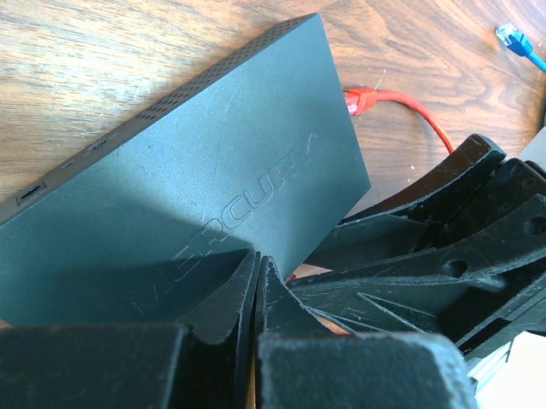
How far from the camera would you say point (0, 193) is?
109 mm

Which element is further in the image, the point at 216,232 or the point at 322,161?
the point at 322,161

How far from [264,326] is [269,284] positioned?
0.032m

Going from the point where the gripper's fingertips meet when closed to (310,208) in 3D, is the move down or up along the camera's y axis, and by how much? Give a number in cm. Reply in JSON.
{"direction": "up", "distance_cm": 2.4}

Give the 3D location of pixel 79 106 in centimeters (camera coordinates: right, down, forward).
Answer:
(-7.1, -3.6, 11.7)

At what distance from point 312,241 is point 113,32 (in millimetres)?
125

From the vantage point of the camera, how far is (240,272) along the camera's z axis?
119mm

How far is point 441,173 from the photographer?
17.4 cm

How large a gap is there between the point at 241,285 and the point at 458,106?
0.282 m

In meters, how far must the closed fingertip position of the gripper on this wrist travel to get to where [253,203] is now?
0.027

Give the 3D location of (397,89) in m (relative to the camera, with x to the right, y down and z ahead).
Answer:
(0.083, -0.083, 0.232)

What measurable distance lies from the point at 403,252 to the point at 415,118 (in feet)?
0.388

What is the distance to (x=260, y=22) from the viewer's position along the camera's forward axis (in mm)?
154

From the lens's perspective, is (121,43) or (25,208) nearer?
(25,208)

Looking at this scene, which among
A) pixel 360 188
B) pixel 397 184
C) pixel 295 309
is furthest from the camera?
pixel 397 184

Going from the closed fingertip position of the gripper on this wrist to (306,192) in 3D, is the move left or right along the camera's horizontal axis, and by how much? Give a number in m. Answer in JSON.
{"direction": "right", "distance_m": 0.022}

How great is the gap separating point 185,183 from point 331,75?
86 mm

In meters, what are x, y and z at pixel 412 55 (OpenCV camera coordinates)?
(0.095, -0.108, 0.234)

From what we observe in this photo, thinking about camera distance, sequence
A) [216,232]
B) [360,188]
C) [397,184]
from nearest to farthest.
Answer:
[216,232] < [360,188] < [397,184]

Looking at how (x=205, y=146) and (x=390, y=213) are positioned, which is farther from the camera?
(x=390, y=213)

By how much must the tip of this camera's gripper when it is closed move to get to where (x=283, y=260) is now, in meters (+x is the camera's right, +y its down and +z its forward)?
(0.011, 0.002, 0.015)

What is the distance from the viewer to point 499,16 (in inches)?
12.04

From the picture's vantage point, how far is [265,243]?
6.05 inches

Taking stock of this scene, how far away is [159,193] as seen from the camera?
117 mm

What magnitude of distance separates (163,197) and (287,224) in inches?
2.47

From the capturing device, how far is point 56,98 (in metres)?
0.112

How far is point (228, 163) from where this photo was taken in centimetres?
13.2
